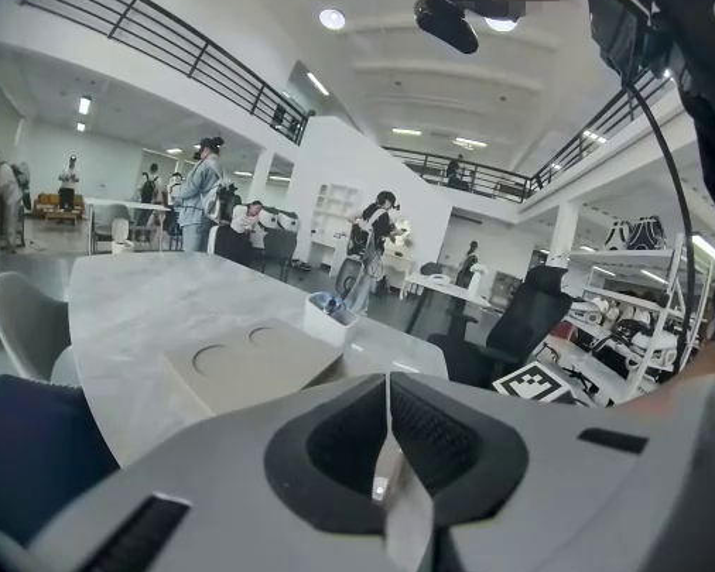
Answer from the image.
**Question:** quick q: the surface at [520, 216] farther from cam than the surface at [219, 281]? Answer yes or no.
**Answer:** yes

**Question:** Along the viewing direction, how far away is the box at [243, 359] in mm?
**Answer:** 319 mm

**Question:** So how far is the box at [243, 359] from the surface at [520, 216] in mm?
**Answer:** 5480 mm

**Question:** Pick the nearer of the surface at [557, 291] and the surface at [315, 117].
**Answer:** the surface at [557, 291]

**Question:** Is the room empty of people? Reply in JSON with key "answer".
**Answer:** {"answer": "no"}

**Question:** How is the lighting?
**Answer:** Bright indoor lighting

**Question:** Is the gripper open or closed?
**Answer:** Closed or nearly closed

